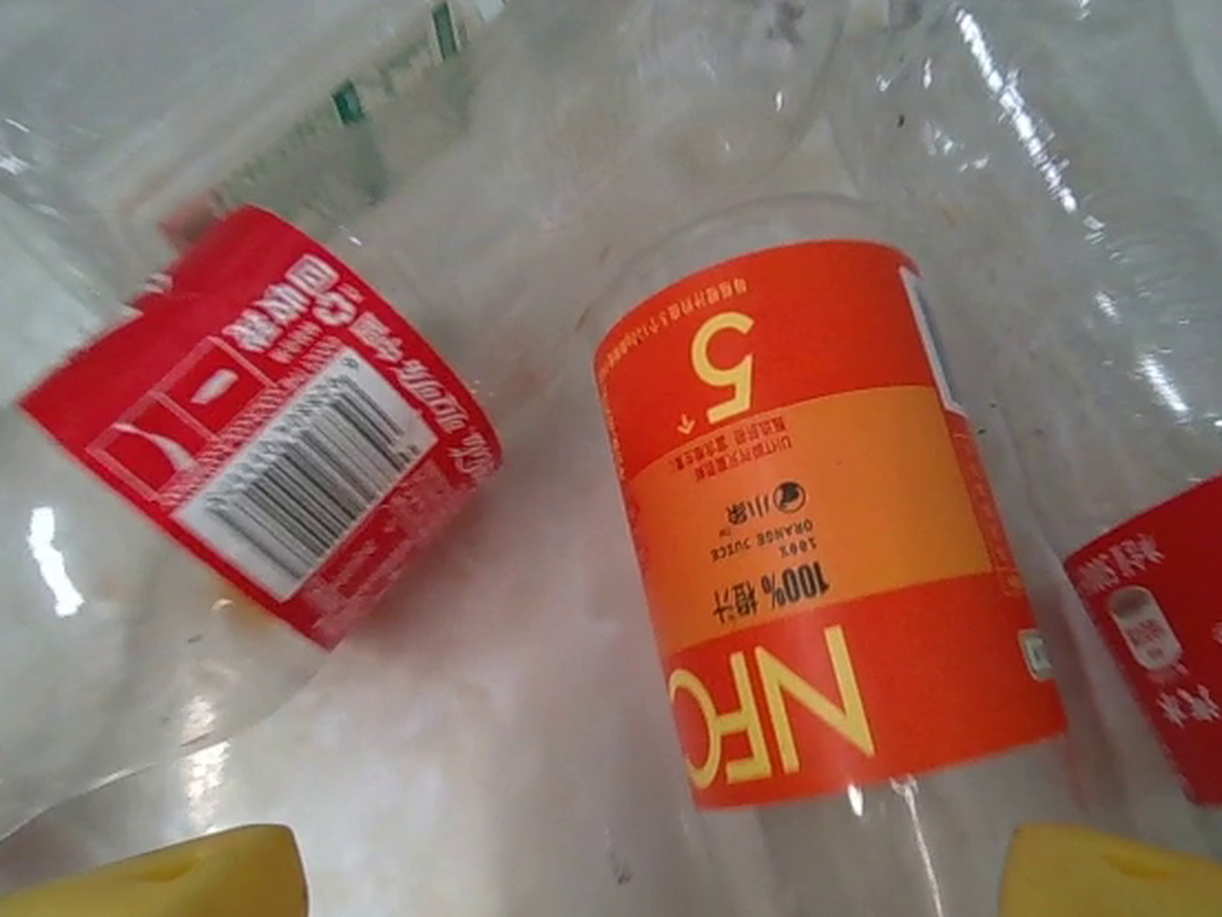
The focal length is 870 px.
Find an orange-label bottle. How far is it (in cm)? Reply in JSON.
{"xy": [826, 532], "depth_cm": 11.3}
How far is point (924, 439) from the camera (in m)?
0.120
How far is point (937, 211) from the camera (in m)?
0.206
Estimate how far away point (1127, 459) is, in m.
0.161
